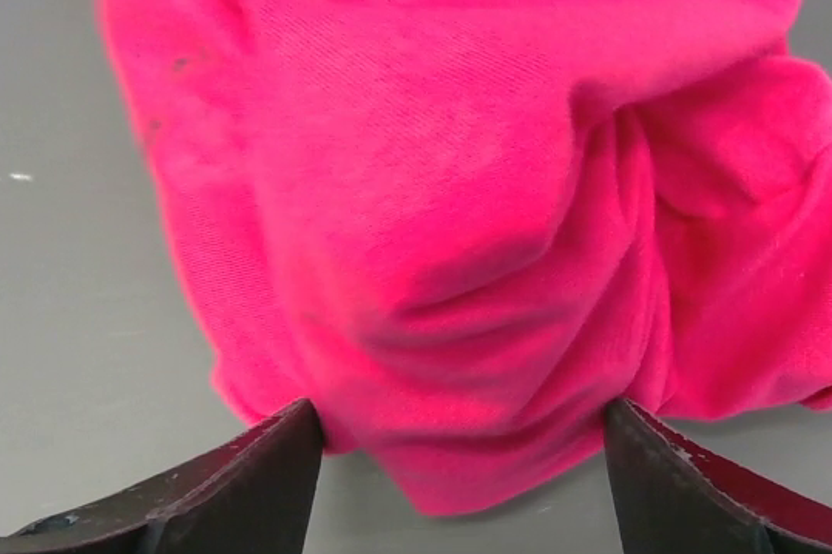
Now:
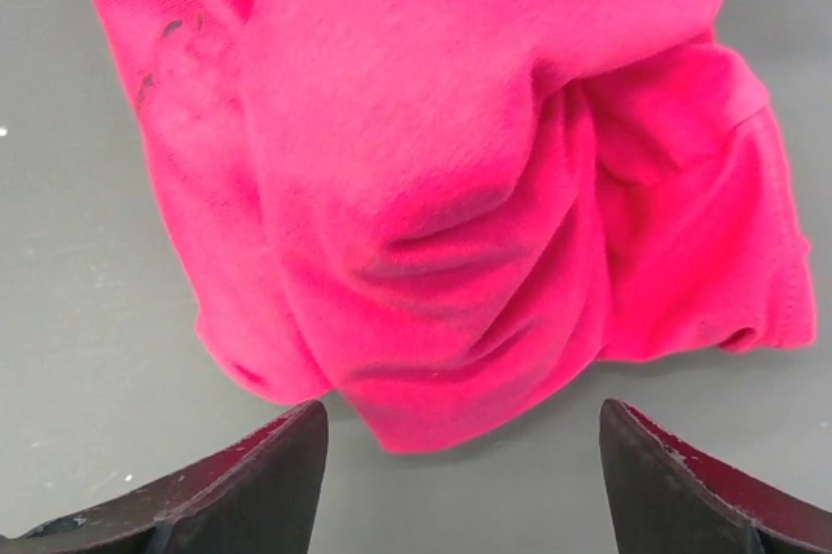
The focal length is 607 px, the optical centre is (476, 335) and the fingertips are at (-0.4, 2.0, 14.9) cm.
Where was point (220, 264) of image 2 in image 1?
[236, 316]
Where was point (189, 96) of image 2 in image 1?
[197, 138]
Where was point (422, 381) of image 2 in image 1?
[457, 445]
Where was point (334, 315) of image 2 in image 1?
[353, 381]
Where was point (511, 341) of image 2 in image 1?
[560, 400]
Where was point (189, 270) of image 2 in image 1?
[205, 322]
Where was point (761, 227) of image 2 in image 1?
out of view
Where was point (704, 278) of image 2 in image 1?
[787, 327]
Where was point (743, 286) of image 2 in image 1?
[831, 335]
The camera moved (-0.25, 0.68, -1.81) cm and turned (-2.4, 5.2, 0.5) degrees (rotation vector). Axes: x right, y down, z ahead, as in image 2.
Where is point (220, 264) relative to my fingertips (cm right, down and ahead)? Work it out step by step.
Same point in image 1: (236, 316)
Lens distortion: small
Corrected for the turn = (236, 316) rotated by (2.4, -5.2, -0.5) degrees = (169, 292)
Parallax in x = 169 - 220 = -51 px
Pixels from centre = 169 - 476 = -307 px
Depth = (focal length * move right - pixels from centre * move ahead) / parallax = (607 * (-0.25) - (-307) * (-1.81)) / (-51) = (-151.75 - 555.67) / (-51) = -707.42 / (-51) = 13.9 cm
Right of the camera = (x - centre x) * depth / focal length = (220 - 476) * 13.9 / 607 = -5.9 cm
Down from the camera = (y - centre y) * depth / focal length = (264 - 335) * 13.9 / 607 = -1.6 cm
Offset = (right, down, depth) - fingertips = (-5.9, -1.6, 13.9) - (-0.4, 2.0, 14.9) = (-5.5, -3.6, -1.0) cm
Between the fingers? no
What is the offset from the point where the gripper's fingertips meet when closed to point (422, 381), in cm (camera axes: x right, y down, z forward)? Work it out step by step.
Same point in image 1: (457, 445)
Lens distortion: small
Corrected for the turn = (457, 445) rotated by (2.4, -5.2, -0.5) degrees = (403, 420)
Parallax in y = 420 - 381 = 39 px
Pixels from centre = 420 - 335 = 85 px
Depth = (focal length * move down - pixels from centre * move ahead) / parallax = (607 * 0.68 - 85 * (-1.81)) / 39 = (412.76 - (-153.85)) / 39 = 566.61 / 39 = 14.5 cm
Right of the camera = (x - centre x) * depth / focal length = (422 - 476) * 14.5 / 607 = -1.3 cm
Down from the camera = (y - centre y) * depth / focal length = (381 - 335) * 14.5 / 607 = 1.1 cm
Offset = (right, down, depth) - fingertips = (-1.3, 1.1, 14.5) - (-0.4, 2.0, 14.9) = (-0.9, -0.9, -0.4) cm
Between the fingers? yes
